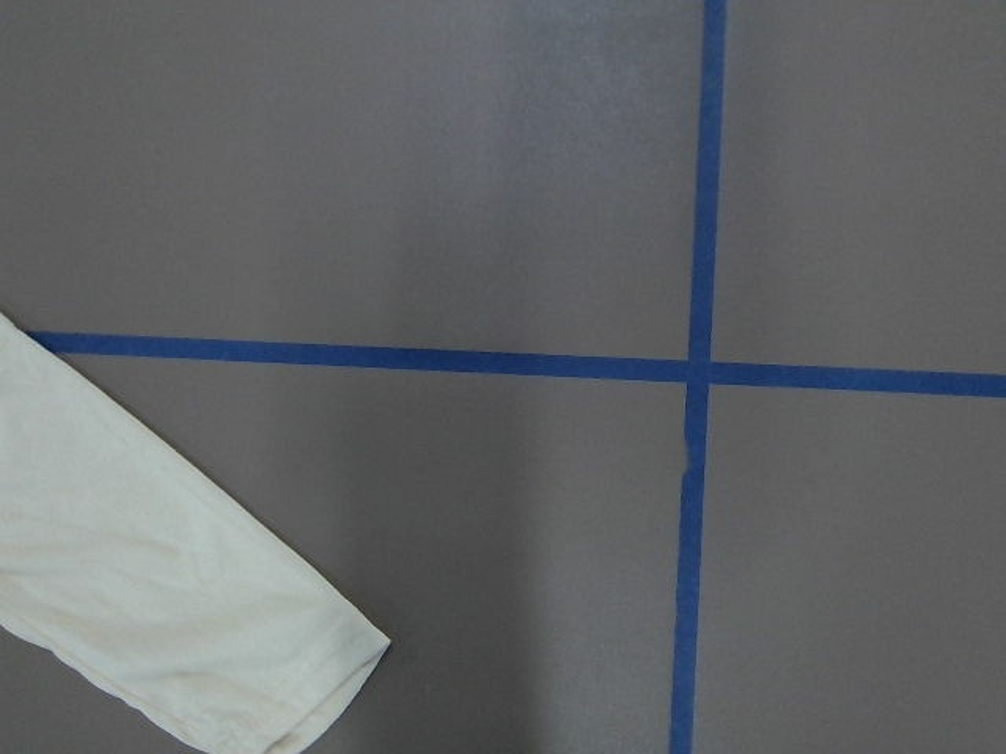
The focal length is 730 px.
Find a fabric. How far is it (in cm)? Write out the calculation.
Pixel: (137, 572)
Opposite edges: (57, 656), (202, 475)
Apparent span = √((202 - 57)² + (656 - 475)²) = 232 px
True span ≈ 11.1 cm
Depth = focal length · true span / apparent span = 730 · 11.1 / 232 = 34.9 cm
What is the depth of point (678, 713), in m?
0.324
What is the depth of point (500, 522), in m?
0.332
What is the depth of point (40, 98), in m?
0.356
